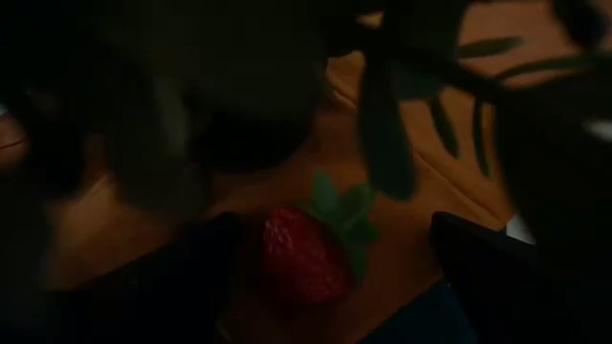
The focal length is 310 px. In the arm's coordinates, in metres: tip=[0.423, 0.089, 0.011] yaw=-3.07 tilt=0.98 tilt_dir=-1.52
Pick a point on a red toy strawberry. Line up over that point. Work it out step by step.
Red toy strawberry: at (319, 234)
Spot straight below the gripper: (336, 230)
Offset right in the image: about -0.008 m
Offset up in the image: about -0.007 m
Image right, in the arm's axes = (cos(yaw), sin(yaw)) = (cos(-3.07), sin(-3.07)) = (-0.997, -0.072)
Image up, in the arm's axes = (-sin(yaw), cos(yaw)) = (0.072, -0.997)
Move = offset right * image right + offset up * image up = -0.008 * (-0.997, -0.072) + (-0.007) * (0.072, -0.997) = (0.007, 0.008) m
Target = tip + move = (0.423, 0.089) + (0.007, 0.008) = (0.430, 0.097) m
Length of the move = sqrt(0.007^2 + 0.008^2) = 0.011 m
Lined up before moving (within 0.02 m)? 0.011 < 0.02, so yes
